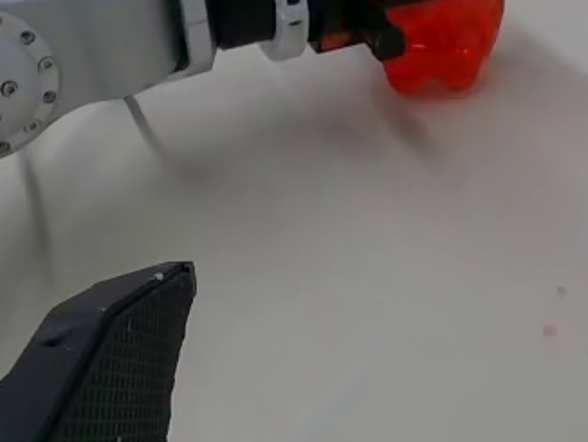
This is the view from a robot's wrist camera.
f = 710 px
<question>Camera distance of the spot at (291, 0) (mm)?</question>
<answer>272</answer>
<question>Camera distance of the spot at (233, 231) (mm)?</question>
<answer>305</answer>
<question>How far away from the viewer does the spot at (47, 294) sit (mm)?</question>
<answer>297</answer>
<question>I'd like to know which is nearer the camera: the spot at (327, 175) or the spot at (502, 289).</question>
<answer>spot at (502, 289)</answer>
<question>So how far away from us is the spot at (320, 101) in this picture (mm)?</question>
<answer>354</answer>
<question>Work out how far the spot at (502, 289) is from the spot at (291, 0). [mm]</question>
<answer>137</answer>
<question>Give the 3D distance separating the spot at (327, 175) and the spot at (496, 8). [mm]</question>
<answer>109</answer>
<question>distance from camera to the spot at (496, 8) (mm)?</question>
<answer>317</answer>
